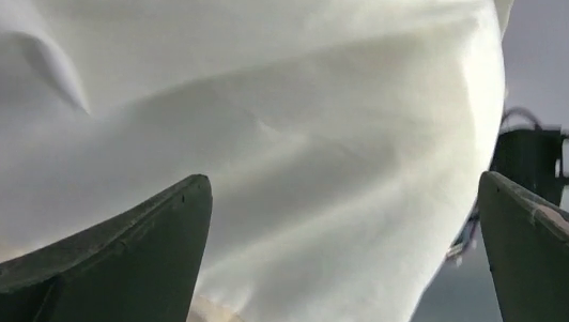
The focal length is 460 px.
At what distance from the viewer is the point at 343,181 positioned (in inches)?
7.68

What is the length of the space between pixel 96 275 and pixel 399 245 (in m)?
0.148

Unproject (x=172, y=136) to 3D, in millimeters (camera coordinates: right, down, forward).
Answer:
(-45, -10, 196)

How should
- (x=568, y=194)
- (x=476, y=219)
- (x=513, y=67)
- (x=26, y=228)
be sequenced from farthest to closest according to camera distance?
(x=513, y=67) → (x=476, y=219) → (x=568, y=194) → (x=26, y=228)

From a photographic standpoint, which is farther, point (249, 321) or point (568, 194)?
point (568, 194)

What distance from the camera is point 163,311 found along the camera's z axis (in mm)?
117

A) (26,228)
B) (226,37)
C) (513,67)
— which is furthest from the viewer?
(513,67)

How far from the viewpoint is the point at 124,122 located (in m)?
0.195

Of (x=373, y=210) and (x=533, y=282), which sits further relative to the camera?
(x=373, y=210)

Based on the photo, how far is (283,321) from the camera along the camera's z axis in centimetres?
22.6

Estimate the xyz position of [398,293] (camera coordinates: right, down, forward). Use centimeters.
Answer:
(5.4, 6.2, 21.7)

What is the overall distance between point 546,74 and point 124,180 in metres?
0.699

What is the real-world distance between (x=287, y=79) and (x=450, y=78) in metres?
0.063

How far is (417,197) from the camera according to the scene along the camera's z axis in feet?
0.644

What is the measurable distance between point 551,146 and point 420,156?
322mm

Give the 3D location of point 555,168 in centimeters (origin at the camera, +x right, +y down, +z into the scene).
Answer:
(26.5, 0.8, 42.2)

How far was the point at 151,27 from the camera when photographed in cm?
17.0

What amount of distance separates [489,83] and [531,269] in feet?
0.327

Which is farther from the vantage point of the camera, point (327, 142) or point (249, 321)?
point (249, 321)

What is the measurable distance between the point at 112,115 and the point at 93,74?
0.059 feet

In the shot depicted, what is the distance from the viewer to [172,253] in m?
0.122

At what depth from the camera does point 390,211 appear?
200mm

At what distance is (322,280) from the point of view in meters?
0.217
